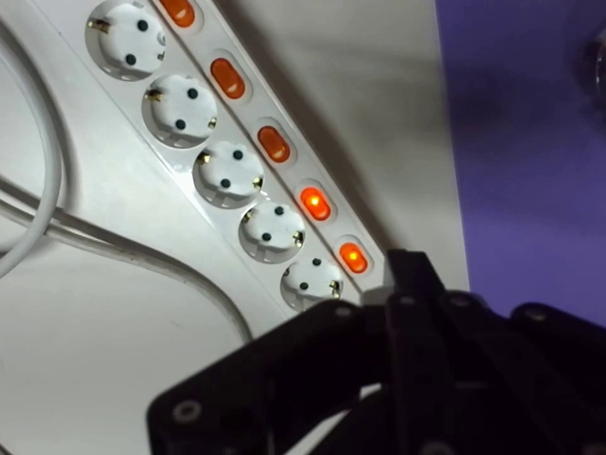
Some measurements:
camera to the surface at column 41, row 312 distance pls Roughly 32.8 cm
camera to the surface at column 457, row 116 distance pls Roughly 29.3 cm
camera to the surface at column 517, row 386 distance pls Roughly 8.5 cm
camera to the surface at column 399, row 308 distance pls Roughly 12.3 cm
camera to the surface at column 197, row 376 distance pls Roughly 9.6 cm
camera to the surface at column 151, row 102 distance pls Roughly 26.2 cm
